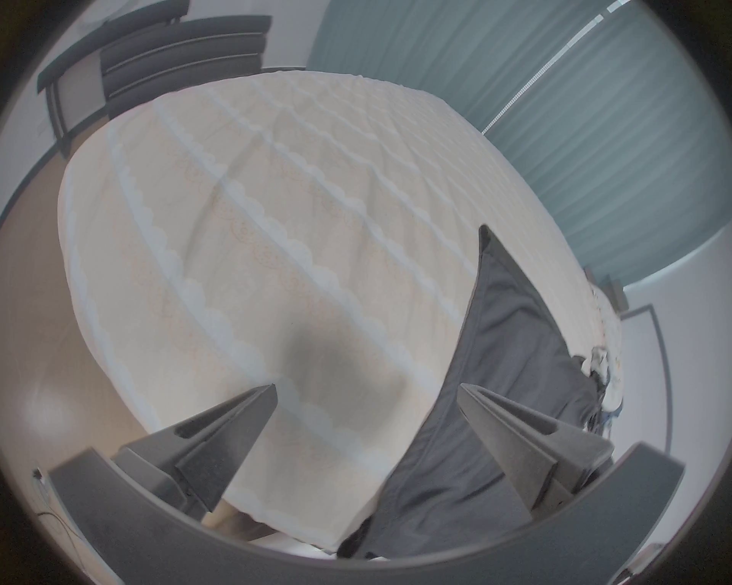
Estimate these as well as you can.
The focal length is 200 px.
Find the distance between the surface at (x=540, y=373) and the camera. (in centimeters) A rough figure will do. 23
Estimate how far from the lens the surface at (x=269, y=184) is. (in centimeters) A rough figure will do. 16
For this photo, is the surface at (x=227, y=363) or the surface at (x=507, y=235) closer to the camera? surface at (x=227, y=363)
